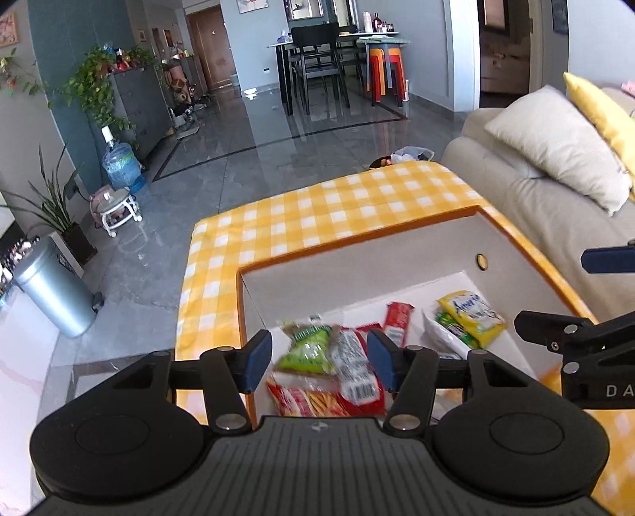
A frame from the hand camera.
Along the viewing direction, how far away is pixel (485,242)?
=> The camera is 31.7 cm from pixel (485,242).
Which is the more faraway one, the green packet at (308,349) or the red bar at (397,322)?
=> I'd go with the red bar.
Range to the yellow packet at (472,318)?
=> The yellow packet at (472,318) sits about 29.8 cm away.
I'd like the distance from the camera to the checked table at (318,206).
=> Close to 55.4 cm.
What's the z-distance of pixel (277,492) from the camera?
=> It's roughly 4.0 cm from the lens.
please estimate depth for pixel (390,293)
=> It's roughly 37.6 cm from the lens.
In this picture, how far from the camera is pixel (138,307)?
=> I'd say 100.4 cm.
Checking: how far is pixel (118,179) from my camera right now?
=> Pixel (118,179) sits about 173.8 cm away.
